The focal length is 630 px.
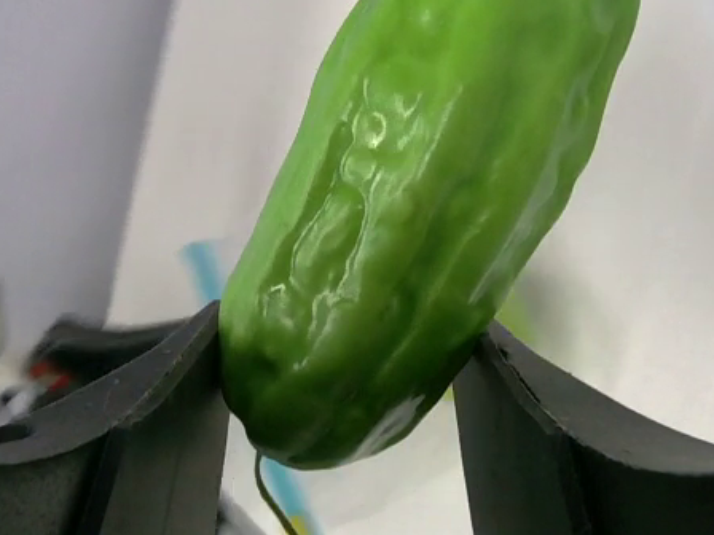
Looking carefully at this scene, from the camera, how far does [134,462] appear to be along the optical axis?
3.06 inches

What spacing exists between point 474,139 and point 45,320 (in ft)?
2.931

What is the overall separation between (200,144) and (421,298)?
63.8 centimetres

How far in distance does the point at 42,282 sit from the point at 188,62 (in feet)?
1.191

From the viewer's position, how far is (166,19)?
835mm

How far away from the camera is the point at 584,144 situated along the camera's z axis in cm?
10.7

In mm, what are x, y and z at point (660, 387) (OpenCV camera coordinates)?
(167, 66, 344)

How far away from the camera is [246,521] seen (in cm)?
59.8

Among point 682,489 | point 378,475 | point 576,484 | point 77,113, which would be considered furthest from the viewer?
point 77,113

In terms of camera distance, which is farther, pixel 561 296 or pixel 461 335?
pixel 561 296

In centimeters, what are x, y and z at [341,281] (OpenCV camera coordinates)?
(-0.2, 0.2, 10.2)

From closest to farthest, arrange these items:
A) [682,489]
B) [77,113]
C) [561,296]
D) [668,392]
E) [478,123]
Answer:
[682,489] < [478,123] < [668,392] < [561,296] < [77,113]

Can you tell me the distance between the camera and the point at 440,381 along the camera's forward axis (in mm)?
115

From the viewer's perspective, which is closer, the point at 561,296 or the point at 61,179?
the point at 561,296

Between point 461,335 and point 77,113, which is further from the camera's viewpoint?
point 77,113

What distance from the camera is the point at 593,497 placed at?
65 mm

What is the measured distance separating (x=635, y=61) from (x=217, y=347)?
1.102 ft

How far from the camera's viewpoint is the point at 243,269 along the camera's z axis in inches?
4.69

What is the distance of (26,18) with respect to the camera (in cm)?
72.3

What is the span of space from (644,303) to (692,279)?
0.094ft

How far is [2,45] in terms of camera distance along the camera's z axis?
2.345 ft

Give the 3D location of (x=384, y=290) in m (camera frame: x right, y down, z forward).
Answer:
(0.004, 0.004, 0.100)

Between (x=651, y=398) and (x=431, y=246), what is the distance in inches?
11.84
